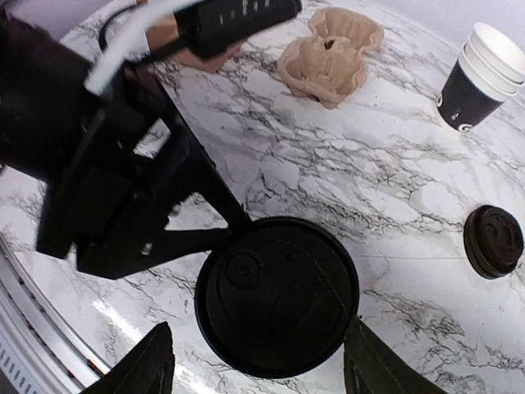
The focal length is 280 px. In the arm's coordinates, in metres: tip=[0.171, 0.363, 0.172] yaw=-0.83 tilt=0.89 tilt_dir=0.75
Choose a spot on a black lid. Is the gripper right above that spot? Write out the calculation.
Black lid: pixel (277, 293)
Where the gripper would land: (259, 334)
Error right in the image ≈ 0.008 m
Error up in the image ≈ 0.019 m
Image right, in the arm's axes = (cos(yaw), sin(yaw)) = (cos(-0.83), sin(-0.83)) = (0.675, -0.738)
Image up, in the arm's axes = (-sin(yaw), cos(yaw)) = (0.738, 0.675)
Move = error right * image right + error up * image up = 0.008 * (0.675, -0.738) + 0.019 * (0.738, 0.675) = (0.019, 0.007) m
Target = tip + move = (0.171, 0.363) + (0.019, 0.007) = (0.190, 0.370) m
Length of the move = sqrt(0.019^2 + 0.007^2) = 0.02025 m
Lined up (within 0.02 m)? 0.02025 >= 0.02, so no
